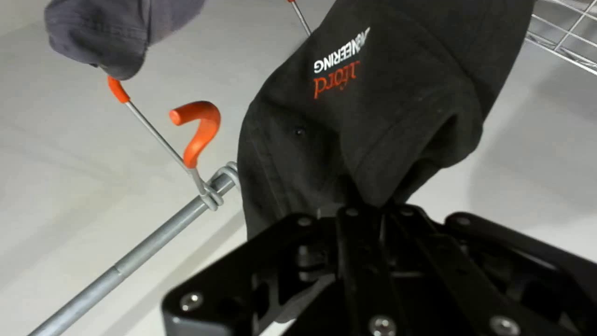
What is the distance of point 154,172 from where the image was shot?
808 mm

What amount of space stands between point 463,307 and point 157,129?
3.036 ft

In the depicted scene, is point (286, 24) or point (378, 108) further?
point (286, 24)

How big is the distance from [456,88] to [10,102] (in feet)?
4.07

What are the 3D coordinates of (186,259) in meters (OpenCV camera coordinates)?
(-0.234, 0.186, 0.701)

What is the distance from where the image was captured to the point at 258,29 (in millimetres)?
1199

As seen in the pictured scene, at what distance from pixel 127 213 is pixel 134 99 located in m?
0.39

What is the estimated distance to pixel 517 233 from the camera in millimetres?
114

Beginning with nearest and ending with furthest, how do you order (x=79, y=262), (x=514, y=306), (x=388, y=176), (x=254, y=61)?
1. (x=514, y=306)
2. (x=388, y=176)
3. (x=79, y=262)
4. (x=254, y=61)

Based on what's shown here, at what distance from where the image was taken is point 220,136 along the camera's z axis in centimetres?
86.8

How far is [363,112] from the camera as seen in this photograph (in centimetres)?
14.6

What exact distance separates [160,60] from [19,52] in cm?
48.9

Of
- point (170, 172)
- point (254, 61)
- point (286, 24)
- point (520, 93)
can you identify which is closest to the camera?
point (170, 172)

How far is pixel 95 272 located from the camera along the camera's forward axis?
2.201 feet

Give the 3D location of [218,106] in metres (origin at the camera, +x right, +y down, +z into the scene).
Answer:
(-0.228, -0.172, 0.942)

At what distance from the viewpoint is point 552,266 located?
97 millimetres

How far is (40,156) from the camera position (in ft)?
2.78

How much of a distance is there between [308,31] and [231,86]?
39.2 cm

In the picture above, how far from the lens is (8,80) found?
1.05 meters

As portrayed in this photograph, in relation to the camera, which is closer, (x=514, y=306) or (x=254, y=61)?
(x=514, y=306)

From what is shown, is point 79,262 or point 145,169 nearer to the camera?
point 79,262

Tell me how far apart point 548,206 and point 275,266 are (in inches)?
31.57

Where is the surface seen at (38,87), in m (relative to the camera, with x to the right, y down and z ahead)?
(-0.784, -0.242, 1.023)
